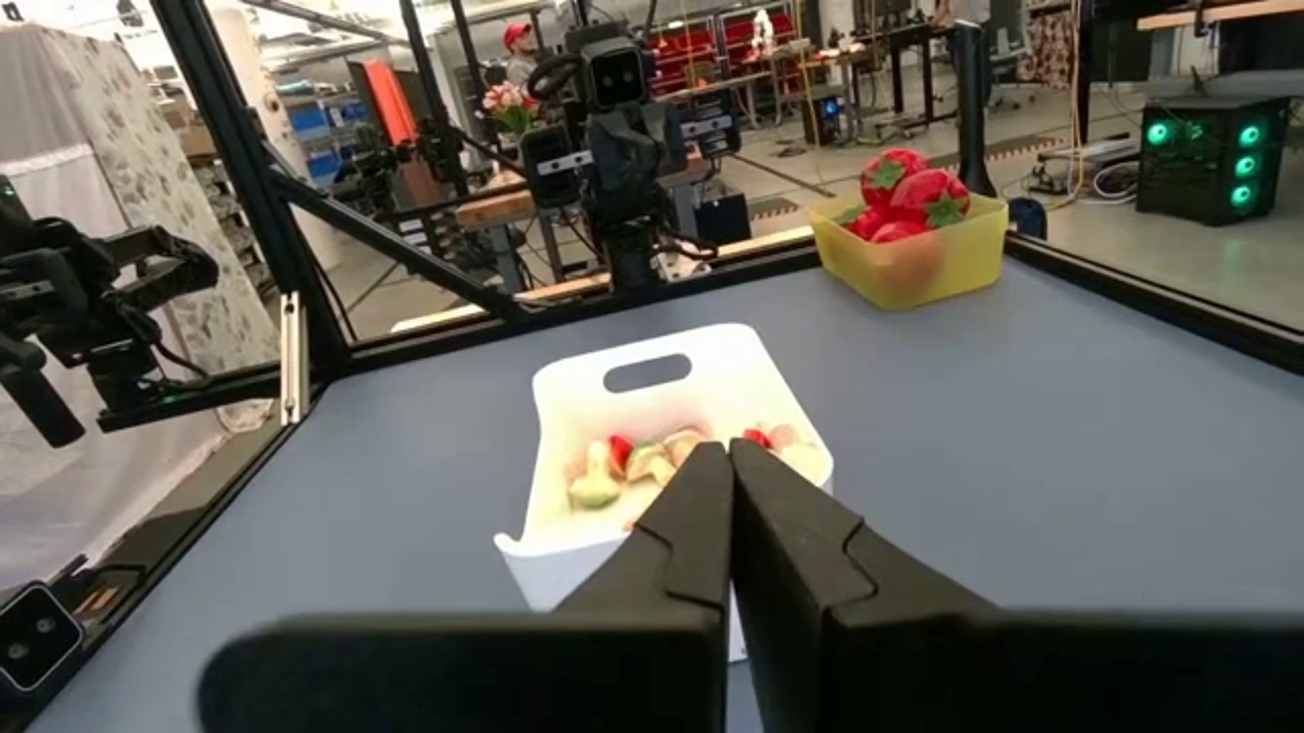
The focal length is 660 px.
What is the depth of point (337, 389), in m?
0.69
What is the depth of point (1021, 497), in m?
0.33
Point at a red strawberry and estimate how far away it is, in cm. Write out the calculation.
Pixel: (899, 161)
Edge pixels: (862, 197), (913, 151)
Apparent size = sqrt((913 - 862)**2 + (197 - 151)**2) = 69 px
True size ~ 6.5 cm
Distance = focal length * true size / apparent size = 660 * 6.5 / 69 = 62.2 cm
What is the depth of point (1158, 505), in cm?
30.9
